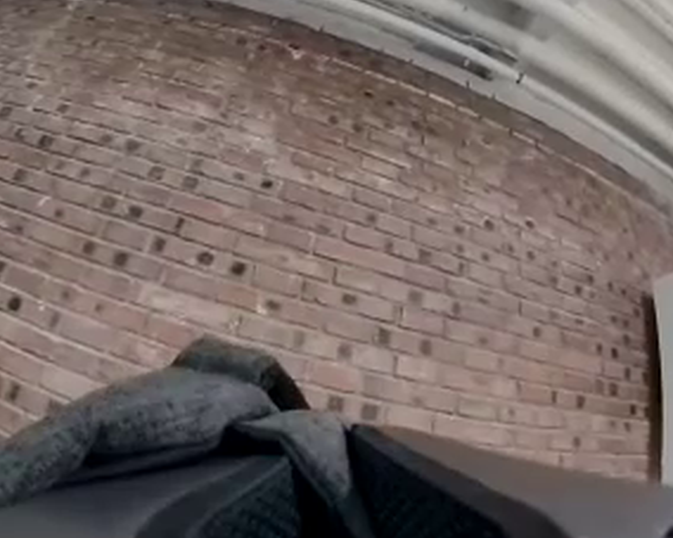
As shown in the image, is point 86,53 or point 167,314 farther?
point 86,53

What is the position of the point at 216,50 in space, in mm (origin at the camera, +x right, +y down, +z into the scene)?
(-394, -714, 1022)

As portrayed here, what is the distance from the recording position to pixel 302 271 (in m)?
0.834

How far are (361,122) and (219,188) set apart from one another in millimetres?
492

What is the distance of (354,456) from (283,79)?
115.9 cm

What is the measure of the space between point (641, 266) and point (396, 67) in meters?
1.256

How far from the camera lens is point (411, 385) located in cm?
80.5

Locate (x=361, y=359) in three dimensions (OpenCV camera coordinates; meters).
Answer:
(0.056, 0.205, 0.798)

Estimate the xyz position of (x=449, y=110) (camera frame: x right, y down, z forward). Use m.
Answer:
(0.407, -0.571, 1.185)

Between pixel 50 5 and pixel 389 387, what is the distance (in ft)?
5.753

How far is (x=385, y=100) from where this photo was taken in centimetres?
111.6

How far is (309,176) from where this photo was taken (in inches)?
36.72

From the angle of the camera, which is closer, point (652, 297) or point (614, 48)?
point (614, 48)

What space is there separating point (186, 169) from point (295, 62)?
55.2cm

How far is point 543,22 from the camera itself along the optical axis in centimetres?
98.9

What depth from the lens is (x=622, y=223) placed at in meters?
1.251

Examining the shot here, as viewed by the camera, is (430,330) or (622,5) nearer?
(430,330)

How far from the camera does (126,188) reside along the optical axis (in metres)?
0.791

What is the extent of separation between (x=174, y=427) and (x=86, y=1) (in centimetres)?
165.0

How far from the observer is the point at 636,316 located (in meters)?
1.092

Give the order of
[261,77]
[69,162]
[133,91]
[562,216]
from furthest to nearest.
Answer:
[562,216]
[261,77]
[133,91]
[69,162]

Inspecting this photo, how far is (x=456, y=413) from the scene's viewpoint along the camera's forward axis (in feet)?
2.645

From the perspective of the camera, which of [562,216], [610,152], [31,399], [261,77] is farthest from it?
[610,152]
